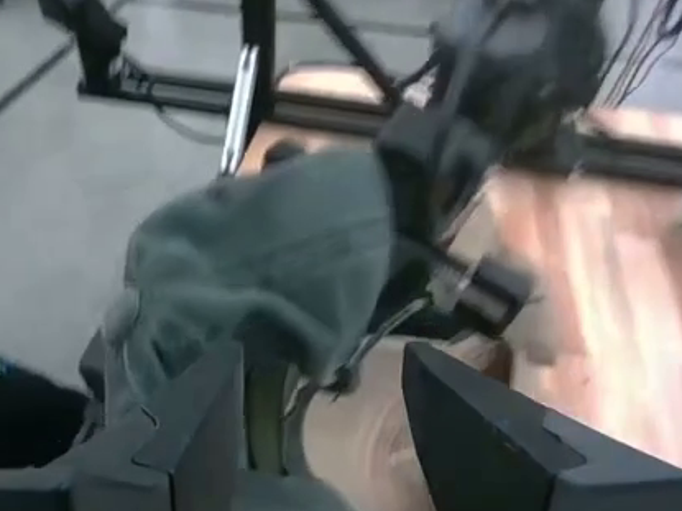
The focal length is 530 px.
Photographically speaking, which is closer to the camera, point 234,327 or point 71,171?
point 234,327

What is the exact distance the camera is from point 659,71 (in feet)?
9.053

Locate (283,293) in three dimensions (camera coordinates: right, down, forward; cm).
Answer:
(-2.2, 1.4, 19.7)

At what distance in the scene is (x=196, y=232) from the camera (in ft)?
0.628

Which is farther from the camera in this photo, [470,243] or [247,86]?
[247,86]

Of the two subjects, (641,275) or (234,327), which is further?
(641,275)

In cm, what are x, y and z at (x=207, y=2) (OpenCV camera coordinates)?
(-76.2, -144.2, 298.7)

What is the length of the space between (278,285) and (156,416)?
129 mm

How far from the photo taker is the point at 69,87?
2300 mm

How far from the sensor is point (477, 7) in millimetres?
346

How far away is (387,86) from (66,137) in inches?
71.88

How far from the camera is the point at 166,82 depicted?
30.38 inches

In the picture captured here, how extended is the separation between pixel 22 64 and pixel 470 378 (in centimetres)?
294.4

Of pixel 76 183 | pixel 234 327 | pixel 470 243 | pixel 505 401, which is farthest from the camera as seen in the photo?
pixel 76 183

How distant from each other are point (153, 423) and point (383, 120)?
715 millimetres

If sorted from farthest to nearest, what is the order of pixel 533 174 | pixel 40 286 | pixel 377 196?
pixel 40 286 > pixel 533 174 > pixel 377 196

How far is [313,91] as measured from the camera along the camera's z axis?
0.785m

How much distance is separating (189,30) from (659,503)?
120.70 inches

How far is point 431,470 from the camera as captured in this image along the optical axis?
0.093 m

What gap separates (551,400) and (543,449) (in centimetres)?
46.6

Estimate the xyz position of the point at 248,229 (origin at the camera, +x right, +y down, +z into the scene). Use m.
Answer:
(-0.035, -0.010, 0.197)

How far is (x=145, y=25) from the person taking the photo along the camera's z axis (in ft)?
9.043

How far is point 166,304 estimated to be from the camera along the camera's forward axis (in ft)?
0.571
